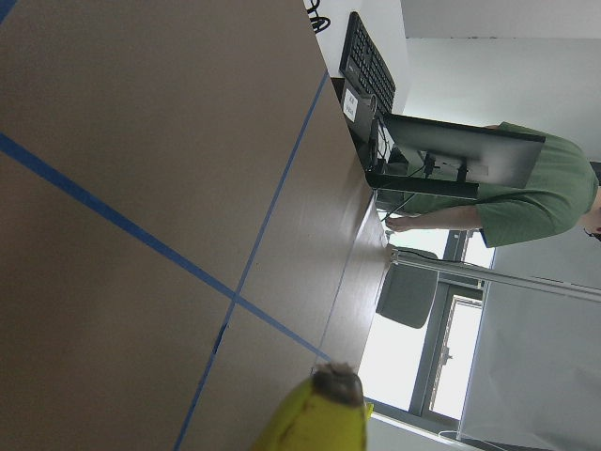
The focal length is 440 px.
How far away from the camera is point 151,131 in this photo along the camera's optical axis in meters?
0.399

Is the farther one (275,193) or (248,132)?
(275,193)

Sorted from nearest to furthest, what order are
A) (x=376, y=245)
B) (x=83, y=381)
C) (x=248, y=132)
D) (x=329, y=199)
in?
(x=83, y=381)
(x=248, y=132)
(x=329, y=199)
(x=376, y=245)

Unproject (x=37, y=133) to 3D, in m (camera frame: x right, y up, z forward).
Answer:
(-0.185, 0.065, 0.305)

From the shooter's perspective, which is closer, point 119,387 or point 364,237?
point 119,387

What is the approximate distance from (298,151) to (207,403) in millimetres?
378

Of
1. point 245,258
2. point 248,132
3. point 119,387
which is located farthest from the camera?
point 245,258

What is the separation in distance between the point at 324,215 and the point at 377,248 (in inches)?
16.62

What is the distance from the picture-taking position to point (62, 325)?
1.151 feet

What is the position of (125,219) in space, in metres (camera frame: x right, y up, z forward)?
(-0.157, 0.007, 0.390)

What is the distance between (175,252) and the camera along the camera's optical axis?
45.7cm

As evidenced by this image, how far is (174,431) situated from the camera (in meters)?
0.511

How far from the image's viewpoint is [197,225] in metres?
0.483

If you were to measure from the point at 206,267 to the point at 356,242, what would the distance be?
55.5 cm

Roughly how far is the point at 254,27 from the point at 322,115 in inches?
9.31

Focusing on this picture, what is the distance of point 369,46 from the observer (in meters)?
1.117

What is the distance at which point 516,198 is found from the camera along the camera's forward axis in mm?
1554

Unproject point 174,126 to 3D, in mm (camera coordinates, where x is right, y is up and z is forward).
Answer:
(-123, 98, 423)

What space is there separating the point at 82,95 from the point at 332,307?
716 mm

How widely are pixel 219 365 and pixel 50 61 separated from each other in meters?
0.409

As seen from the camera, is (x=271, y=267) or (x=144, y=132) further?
(x=271, y=267)

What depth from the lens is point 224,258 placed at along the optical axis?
1.779ft

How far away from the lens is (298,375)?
32.81 inches
